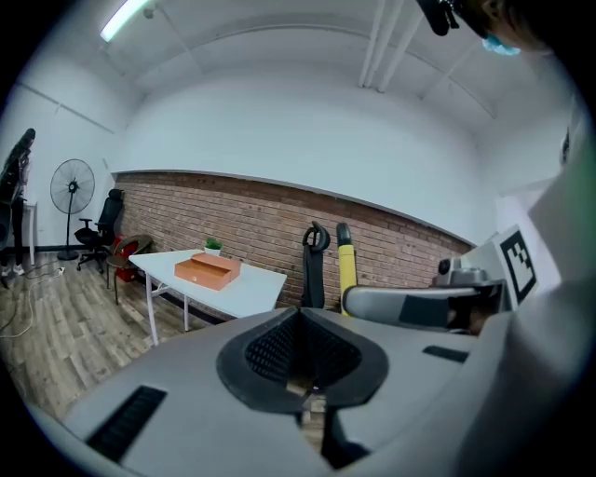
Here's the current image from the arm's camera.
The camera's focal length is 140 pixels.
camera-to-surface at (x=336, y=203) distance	45.3 in.
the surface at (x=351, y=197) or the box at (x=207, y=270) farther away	The surface at (x=351, y=197).
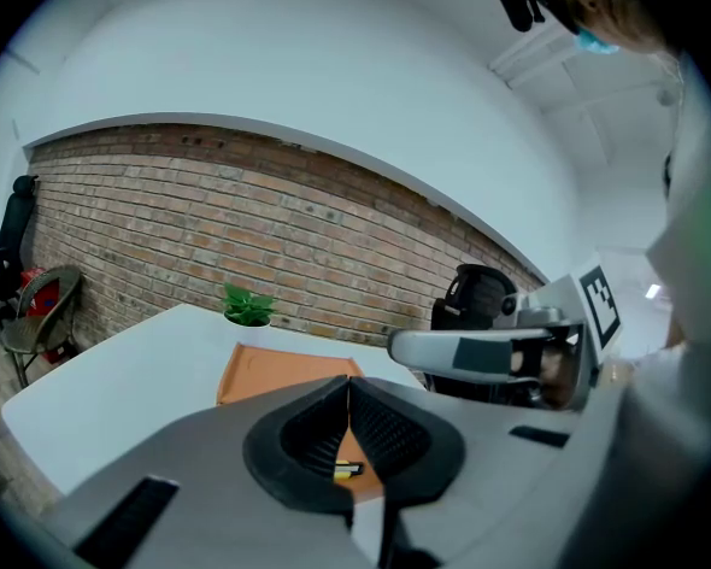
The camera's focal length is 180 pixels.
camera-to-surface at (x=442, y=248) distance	34.7 in.
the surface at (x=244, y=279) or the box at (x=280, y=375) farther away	The surface at (x=244, y=279).
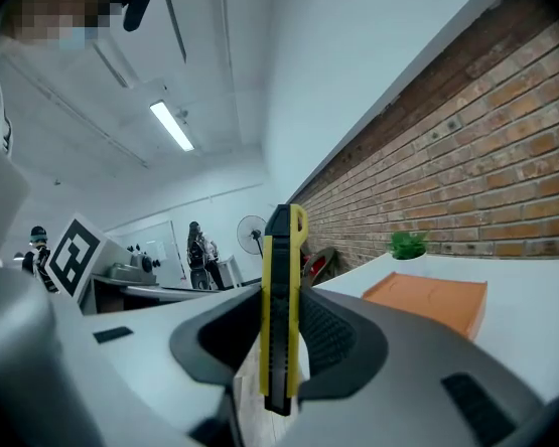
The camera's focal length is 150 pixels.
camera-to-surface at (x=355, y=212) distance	43.4 in.
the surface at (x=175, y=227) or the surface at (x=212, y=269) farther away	The surface at (x=175, y=227).
